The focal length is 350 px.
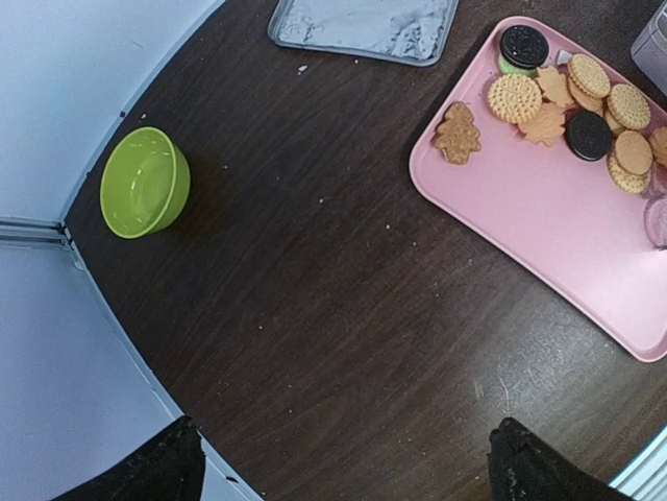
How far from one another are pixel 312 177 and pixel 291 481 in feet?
1.00

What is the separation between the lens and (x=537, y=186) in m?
0.26

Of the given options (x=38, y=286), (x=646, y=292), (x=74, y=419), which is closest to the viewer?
(x=646, y=292)

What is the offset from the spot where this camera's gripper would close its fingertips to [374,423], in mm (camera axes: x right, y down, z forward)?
(28, 94, 202)

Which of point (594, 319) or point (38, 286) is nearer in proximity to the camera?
point (594, 319)

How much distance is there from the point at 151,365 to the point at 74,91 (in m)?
0.35

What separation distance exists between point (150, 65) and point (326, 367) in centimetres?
43.5

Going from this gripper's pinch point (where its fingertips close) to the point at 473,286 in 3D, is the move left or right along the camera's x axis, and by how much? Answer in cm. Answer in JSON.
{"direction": "right", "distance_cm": 10.8}

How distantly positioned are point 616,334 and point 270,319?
12.66 inches

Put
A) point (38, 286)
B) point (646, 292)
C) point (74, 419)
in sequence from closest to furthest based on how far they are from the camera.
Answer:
point (646, 292)
point (74, 419)
point (38, 286)

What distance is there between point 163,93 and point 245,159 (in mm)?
167

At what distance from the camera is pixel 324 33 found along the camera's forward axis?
31.0cm

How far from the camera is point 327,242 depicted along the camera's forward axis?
308 mm

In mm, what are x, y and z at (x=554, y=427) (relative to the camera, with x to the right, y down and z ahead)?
(195, 152, 257)

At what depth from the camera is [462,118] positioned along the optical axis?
10.56 inches

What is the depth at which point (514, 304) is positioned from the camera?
0.27 meters

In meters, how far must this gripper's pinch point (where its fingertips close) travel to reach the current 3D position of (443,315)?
0.21

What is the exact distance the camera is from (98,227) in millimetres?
380

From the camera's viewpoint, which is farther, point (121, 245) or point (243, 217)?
point (121, 245)

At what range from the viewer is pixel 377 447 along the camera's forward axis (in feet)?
0.96

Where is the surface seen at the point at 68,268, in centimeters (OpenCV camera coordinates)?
(-40.3, 1.1, 40.8)

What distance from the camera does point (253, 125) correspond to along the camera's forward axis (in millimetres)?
328

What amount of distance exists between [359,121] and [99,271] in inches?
14.36

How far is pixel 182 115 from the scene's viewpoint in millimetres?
351

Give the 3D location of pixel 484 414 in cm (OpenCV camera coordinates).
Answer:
(12.5, 13.6, 27.3)

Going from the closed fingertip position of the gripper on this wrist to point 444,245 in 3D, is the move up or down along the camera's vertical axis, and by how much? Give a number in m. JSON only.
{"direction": "up", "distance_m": 0.066}
